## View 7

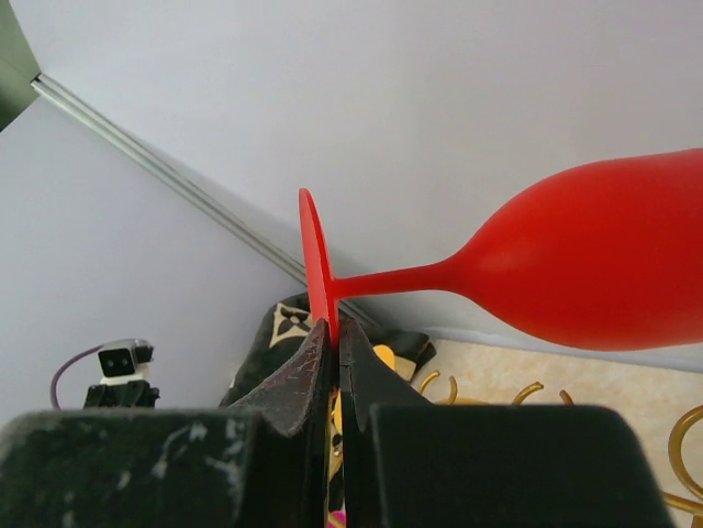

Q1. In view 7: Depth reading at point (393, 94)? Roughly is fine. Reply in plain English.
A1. The camera's distance to point (393, 94) comes out to 40 centimetres.

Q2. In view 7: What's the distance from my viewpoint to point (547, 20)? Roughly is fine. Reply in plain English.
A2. The camera sees point (547, 20) at a depth of 27 centimetres.

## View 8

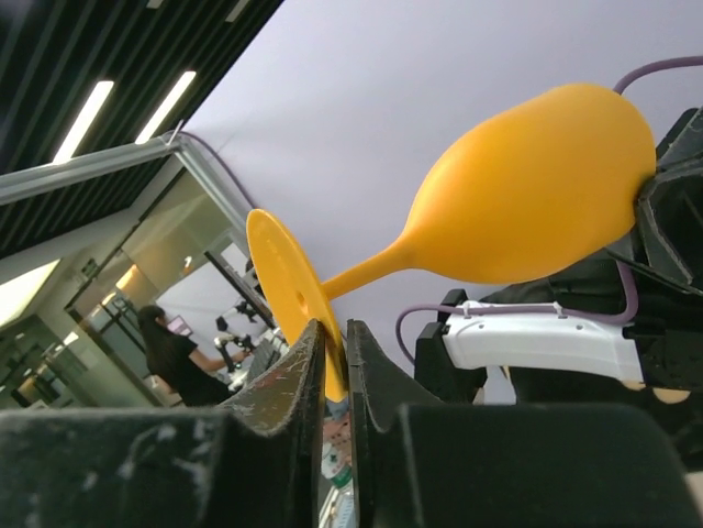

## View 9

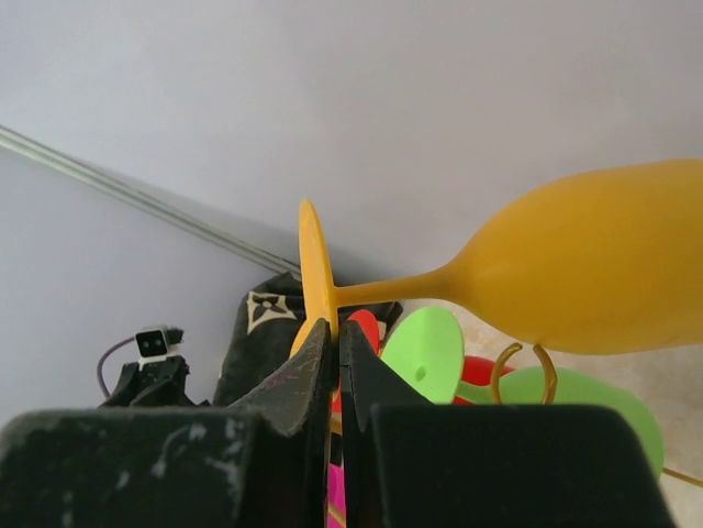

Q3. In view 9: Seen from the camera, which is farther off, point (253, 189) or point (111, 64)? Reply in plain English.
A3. Checking point (253, 189) against point (111, 64), the farther from the camera turns out to be point (253, 189).

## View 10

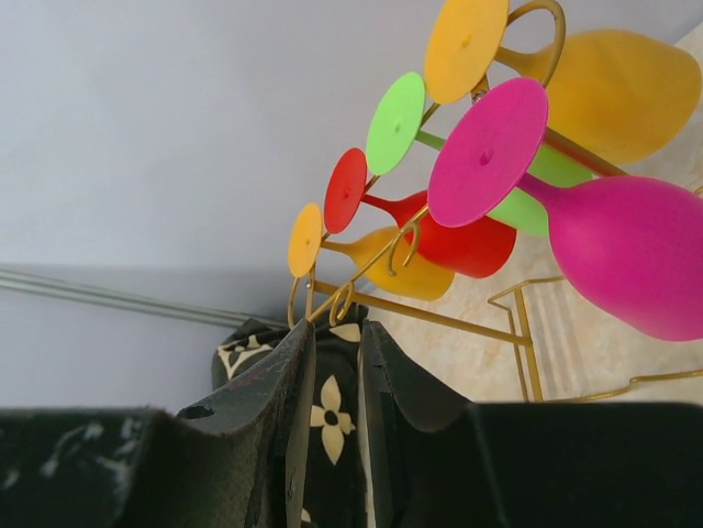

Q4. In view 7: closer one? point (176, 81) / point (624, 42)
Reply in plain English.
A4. Between point (176, 81) and point (624, 42), the one more in the foreground is point (624, 42).

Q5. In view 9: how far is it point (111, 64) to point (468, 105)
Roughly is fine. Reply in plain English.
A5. As the crow flies, point (111, 64) to point (468, 105) is 43 centimetres.

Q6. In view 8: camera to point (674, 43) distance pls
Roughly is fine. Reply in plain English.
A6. The depth of point (674, 43) is 59 centimetres.

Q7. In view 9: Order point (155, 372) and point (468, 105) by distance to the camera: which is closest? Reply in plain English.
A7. Of the two, point (155, 372) and point (468, 105), the one nearest the camera is point (468, 105).

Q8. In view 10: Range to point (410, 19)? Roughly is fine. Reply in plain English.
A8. The z-distance from the camera to point (410, 19) is 48 centimetres.

